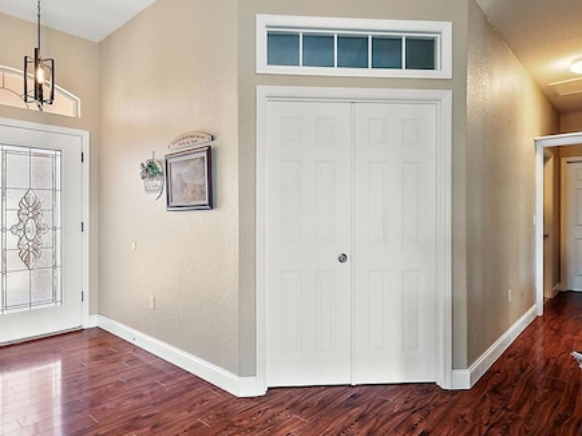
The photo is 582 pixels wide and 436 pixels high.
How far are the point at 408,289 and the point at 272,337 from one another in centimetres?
103

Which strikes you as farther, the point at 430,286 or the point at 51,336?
the point at 51,336

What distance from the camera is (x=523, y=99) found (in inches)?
169

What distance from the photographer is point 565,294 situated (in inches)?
239

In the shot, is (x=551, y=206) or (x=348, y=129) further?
(x=551, y=206)

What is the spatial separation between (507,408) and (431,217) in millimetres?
1327

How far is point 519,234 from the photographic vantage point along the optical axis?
4237 millimetres

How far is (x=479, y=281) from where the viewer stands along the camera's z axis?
313 cm

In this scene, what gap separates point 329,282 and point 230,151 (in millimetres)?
1164

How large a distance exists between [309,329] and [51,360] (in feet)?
7.63

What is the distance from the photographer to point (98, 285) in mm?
4544

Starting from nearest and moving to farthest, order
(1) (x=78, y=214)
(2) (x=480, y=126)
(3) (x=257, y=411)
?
1. (3) (x=257, y=411)
2. (2) (x=480, y=126)
3. (1) (x=78, y=214)

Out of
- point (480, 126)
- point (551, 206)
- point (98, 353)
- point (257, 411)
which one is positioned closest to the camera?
point (257, 411)

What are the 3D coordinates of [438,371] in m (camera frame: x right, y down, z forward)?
(1.06, 1.11, 2.91)

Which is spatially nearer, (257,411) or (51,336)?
(257,411)

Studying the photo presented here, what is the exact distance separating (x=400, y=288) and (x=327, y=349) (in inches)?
27.0

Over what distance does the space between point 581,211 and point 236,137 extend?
19.3ft

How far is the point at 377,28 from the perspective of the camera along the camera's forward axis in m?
2.82

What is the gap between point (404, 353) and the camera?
292 cm

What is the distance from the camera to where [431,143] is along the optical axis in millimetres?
2870

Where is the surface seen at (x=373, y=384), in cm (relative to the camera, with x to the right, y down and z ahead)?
(60, 120, 291)

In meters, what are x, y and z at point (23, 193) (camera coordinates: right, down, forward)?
(-2.65, -0.25, 4.06)

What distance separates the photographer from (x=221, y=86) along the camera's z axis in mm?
2925
